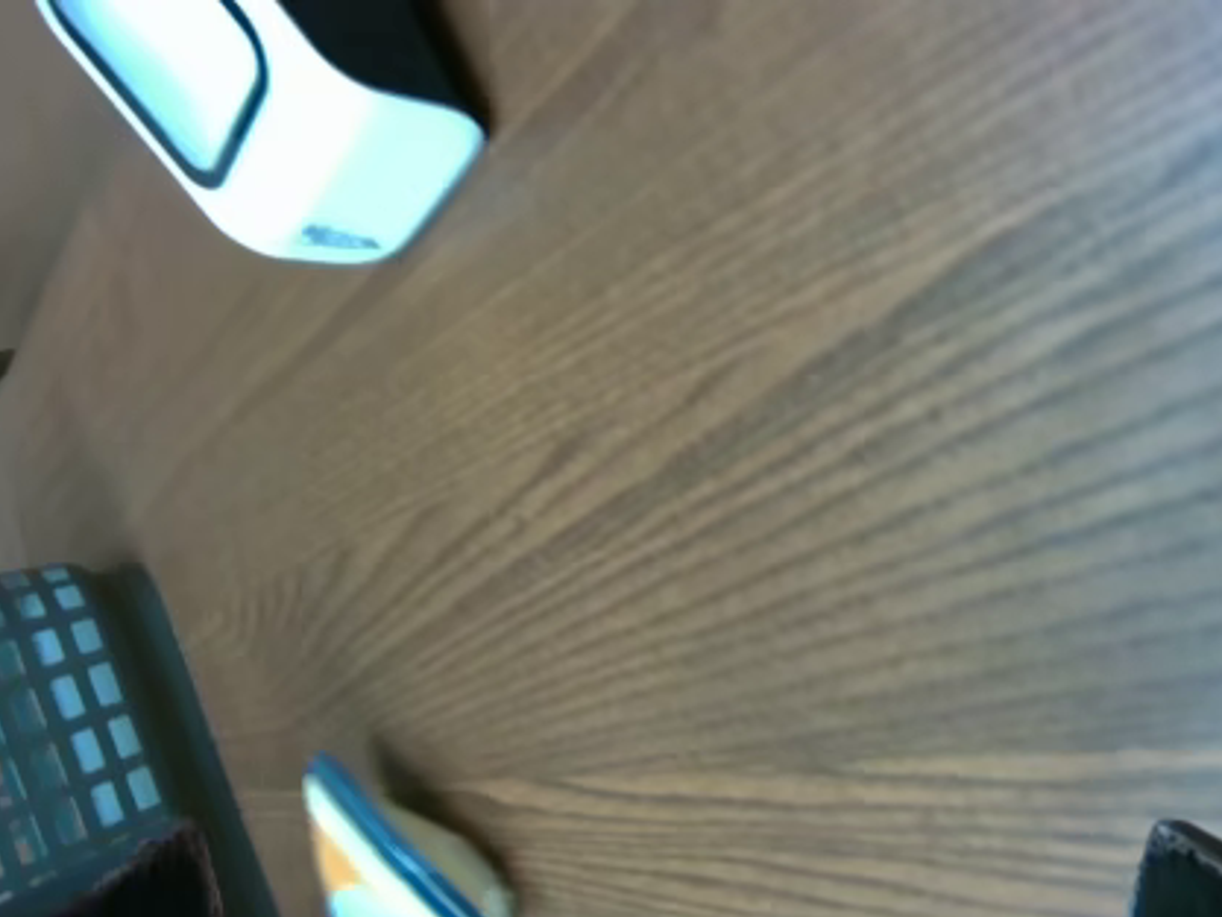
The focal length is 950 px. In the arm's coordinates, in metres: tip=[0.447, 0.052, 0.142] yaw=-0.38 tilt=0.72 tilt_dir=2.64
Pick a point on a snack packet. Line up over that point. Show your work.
Snack packet: at (420, 906)
Going straight down, the gripper lands at: (1133, 509)
Gap right in the image: about -0.242 m
Gap up in the image: about -0.227 m
Image right, in the arm's axes = (cos(yaw), sin(yaw)) = (cos(-0.38), sin(-0.38)) = (0.929, -0.371)
Image up, in the arm's axes = (-sin(yaw), cos(yaw)) = (0.371, 0.929)
Move = gap right * image right + gap up * image up = -0.242 * (0.929, -0.371) + (-0.227) * (0.371, 0.929) = (-0.309, -0.121) m
New position = tip + move = (0.447, 0.052) + (-0.309, -0.121) = (0.138, -0.069) m
Distance to move = sqrt((-0.309)^2 + (-0.121)^2) = 0.332 m
Lined up before the move (within 0.02 m)? 0.332 >= 0.02, so no
